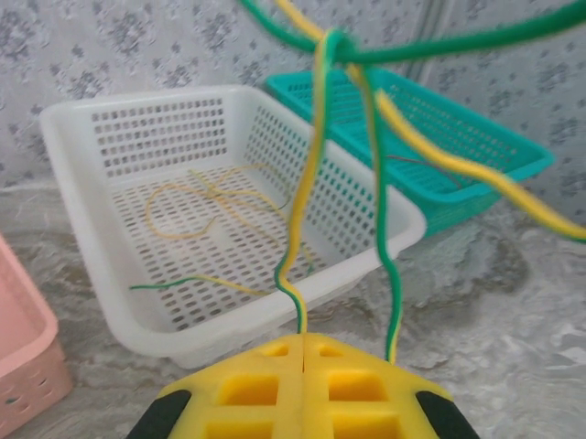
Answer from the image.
<question>Depth order question: does the spot at (491, 113) come after the spot at (562, 390) going away from the camera? True or false?</question>
<answer>True</answer>
<question>Is the spot at (352, 277) farther from the camera than the spot at (179, 19), or is it the other way around?</question>
<answer>Farther: the spot at (179, 19)</answer>
<question>Between the spot at (512, 341) and the spot at (179, 19), how far is it? Roughly is fine.</question>
<answer>Around 537 mm.</answer>
<question>Can you estimate how far the spot at (322, 394) is from the spot at (514, 180)? Roughly is fine.</question>
<answer>Best guess: 423 mm.</answer>
<question>How far apart, point to point, are the spot at (562, 390) and the spot at (491, 113)? Roughly is fine.</question>
<answer>About 495 mm.</answer>
<question>Which one is farther, camera-wise: the spot at (322, 394) or the spot at (512, 341)?</question>
<answer>The spot at (512, 341) lies farther out.</answer>
<question>How far is the spot at (514, 180) from me, looking through this camera? Roughly is fine.</question>
<answer>It's about 403 mm away.</answer>
